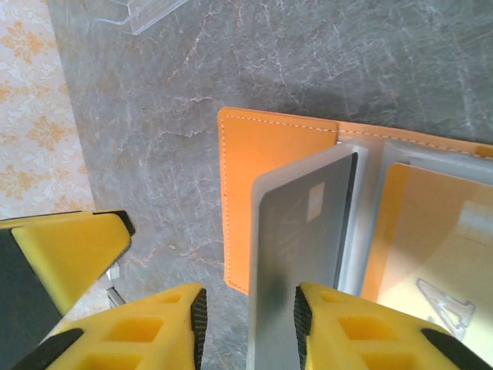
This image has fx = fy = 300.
Q: In standard image pixel coordinates, would the check x(the pale gold card seen at (424, 232)) > x(the thin grey rectangular credit card seen at (300, 246)) pass?
a. no
b. yes
A: b. yes
Q: Would shifting the pale gold card seen at (424, 232) to the left, in the camera's view, reduce its clearance from the thin grey rectangular credit card seen at (300, 246)?
a. no
b. yes
A: b. yes
